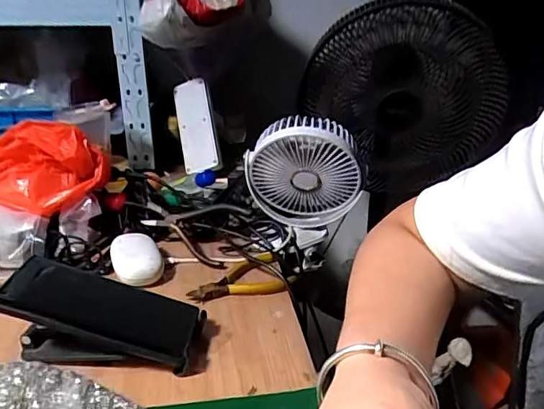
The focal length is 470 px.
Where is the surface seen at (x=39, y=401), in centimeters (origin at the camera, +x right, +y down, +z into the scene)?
(-16.5, 14.0, 33.6)

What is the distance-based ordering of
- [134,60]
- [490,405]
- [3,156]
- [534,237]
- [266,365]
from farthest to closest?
[490,405]
[134,60]
[3,156]
[266,365]
[534,237]

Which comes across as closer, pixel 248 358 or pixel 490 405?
pixel 248 358

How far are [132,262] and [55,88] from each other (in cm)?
67.8

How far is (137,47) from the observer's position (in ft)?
2.721

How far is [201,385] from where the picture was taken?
1.310 feet

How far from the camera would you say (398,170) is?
1.079 meters

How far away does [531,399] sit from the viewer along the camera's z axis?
103.3 cm

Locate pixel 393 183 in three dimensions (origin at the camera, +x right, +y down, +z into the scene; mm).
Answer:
(283, -48, 1098)

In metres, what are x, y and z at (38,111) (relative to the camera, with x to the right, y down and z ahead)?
(-0.448, -0.179, 0.908)

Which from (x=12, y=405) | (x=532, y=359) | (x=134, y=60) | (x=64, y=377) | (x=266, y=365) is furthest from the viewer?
(x=532, y=359)

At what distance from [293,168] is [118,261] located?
24.8 centimetres

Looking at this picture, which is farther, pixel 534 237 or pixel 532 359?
pixel 532 359

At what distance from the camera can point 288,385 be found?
0.393 metres

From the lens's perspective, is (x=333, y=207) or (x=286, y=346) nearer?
(x=286, y=346)

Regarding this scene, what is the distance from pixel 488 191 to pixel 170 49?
0.762 meters

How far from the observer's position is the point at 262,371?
409mm

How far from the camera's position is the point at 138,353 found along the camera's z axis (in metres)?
0.390

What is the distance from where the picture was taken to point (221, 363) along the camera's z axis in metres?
0.417

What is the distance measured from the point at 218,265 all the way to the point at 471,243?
34.5 centimetres

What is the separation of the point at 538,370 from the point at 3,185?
1.072 metres

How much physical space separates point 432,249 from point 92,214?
0.461m

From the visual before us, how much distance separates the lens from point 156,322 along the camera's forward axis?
0.449m
